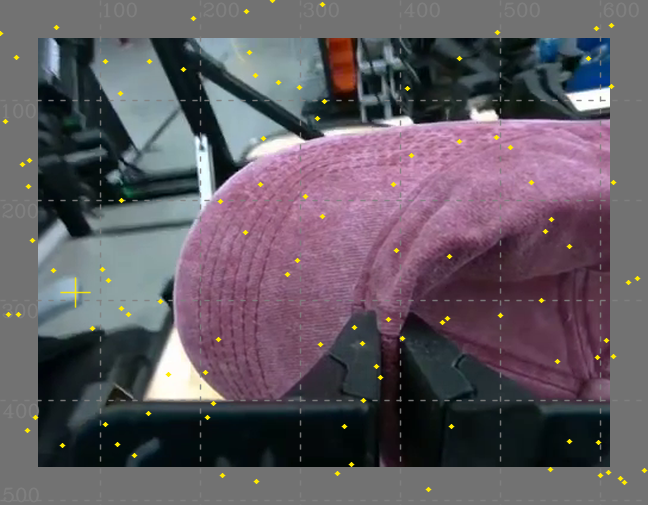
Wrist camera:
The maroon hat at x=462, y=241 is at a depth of 9.7 cm.
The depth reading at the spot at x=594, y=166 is 11.7 cm.
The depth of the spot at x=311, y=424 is 3.5 cm.
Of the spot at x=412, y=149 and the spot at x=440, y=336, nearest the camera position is the spot at x=440, y=336.
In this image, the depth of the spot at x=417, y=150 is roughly 12.7 cm.
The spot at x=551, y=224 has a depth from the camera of 10.9 cm.
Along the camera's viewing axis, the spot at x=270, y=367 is 12.1 cm out.
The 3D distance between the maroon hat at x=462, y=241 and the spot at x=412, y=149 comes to 4.5 cm.
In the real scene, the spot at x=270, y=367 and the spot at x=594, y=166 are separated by 12.1 cm, point to point.
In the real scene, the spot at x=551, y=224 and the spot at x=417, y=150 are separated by 4.8 cm, point to point.
